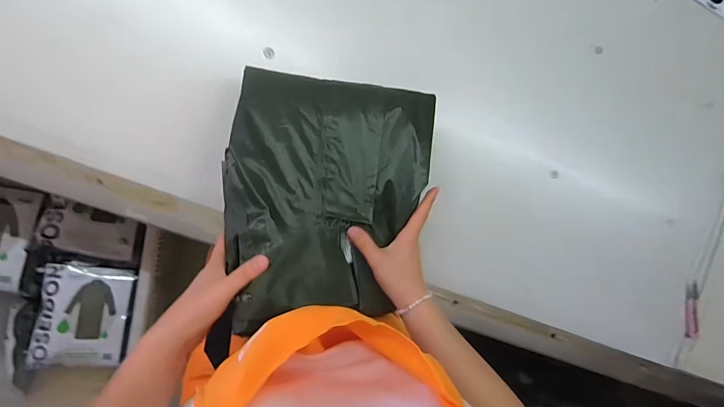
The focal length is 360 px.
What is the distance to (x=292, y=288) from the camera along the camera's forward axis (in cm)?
36.8

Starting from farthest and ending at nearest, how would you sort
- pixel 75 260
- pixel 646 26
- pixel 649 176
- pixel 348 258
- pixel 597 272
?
pixel 75 260 → pixel 597 272 → pixel 649 176 → pixel 646 26 → pixel 348 258

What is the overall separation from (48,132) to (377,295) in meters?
0.473

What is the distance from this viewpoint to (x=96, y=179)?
483 millimetres

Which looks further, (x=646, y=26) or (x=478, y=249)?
(x=478, y=249)

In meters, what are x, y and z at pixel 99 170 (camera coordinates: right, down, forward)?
(-0.349, -0.044, 0.480)

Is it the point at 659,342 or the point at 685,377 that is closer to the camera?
the point at 685,377

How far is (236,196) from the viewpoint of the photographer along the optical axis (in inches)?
15.68

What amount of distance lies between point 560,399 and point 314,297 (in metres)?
1.027

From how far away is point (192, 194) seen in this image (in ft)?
1.611

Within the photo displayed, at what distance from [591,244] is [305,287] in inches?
29.75

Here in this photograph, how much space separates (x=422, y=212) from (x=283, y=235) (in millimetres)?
174

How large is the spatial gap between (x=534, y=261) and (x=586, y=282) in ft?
0.470

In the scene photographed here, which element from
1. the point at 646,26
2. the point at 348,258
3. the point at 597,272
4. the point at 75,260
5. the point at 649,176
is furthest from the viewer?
the point at 75,260

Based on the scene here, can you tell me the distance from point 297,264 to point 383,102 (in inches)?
8.88

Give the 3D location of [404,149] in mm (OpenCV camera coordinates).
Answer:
(53, -68, 450)

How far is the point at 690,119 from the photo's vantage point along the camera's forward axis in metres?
0.651

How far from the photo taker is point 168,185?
49.2 cm

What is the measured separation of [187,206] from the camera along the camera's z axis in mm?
493

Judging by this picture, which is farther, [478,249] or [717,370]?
[478,249]

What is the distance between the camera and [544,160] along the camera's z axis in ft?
2.951

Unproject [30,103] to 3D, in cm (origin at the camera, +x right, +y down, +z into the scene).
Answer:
(-42.6, -12.9, 46.3)

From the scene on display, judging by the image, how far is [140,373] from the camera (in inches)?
12.39
